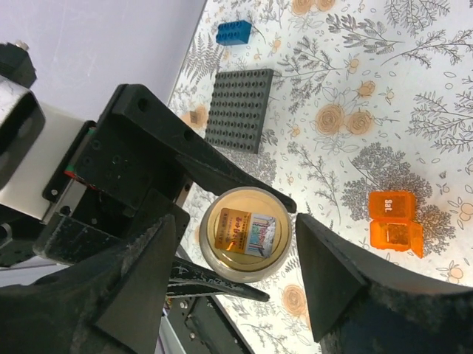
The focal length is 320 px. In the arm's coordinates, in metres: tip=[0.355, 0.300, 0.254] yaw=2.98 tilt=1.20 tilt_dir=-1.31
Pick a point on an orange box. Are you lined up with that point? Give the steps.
Orange box: at (391, 204)
Going straight down, the gripper lands at: (411, 221)
Gap right in the image ≈ -0.017 m
Gap up in the image ≈ 0.017 m
Image right, in the arm's axes = (cos(yaw), sin(yaw)) = (cos(2.98), sin(2.98)) = (-0.987, 0.161)
Image up, in the arm's axes = (-sin(yaw), cos(yaw)) = (-0.161, -0.987)
Move = gap right * image right + gap up * image up = -0.017 * (-0.987, 0.161) + 0.017 * (-0.161, -0.987) = (0.014, -0.020) m
New position = tip + move = (0.355, 0.300) + (0.014, -0.020) = (0.369, 0.280) m
Distance to move = sqrt(0.014^2 + (-0.020)^2) = 0.024 m
Lined up (within 0.02 m)? 0.024 >= 0.02, so no
